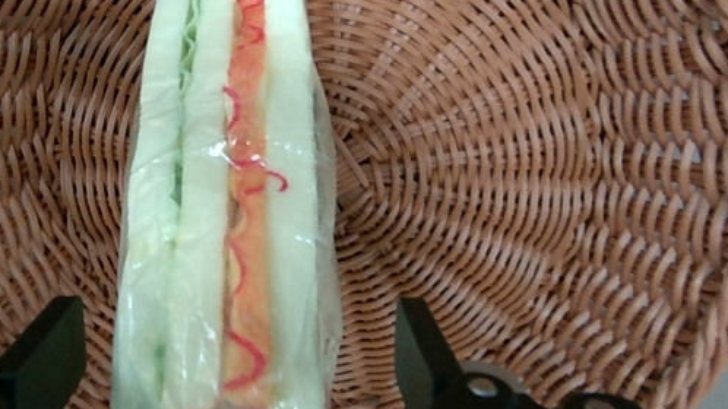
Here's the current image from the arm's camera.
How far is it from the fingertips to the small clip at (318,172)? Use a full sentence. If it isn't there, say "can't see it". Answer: can't see it
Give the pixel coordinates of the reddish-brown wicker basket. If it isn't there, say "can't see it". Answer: (516,65)
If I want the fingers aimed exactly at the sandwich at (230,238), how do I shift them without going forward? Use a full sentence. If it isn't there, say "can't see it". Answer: To point right at the sandwich at (230,238), I need to shift 0.1 cm to the left and 3.0 cm up.
